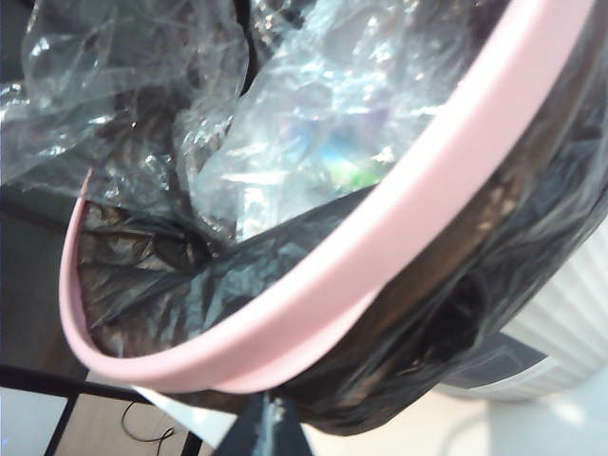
Along the tool axis, the wrinkled black garbage bag at [148, 271] sits beyond the tool tip by 8.1 cm.
To reach the wrinkled black garbage bag at [148, 271], the hand has to go left.
